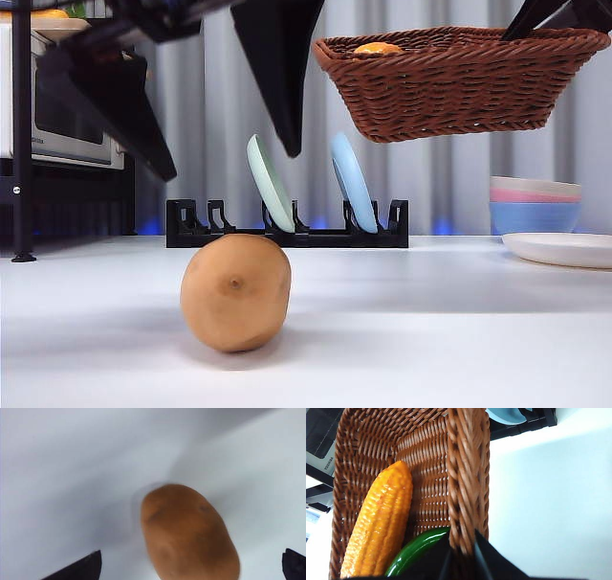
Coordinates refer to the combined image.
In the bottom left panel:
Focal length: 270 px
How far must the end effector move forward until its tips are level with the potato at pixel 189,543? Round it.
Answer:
around 3 cm
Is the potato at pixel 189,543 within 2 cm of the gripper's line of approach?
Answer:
yes
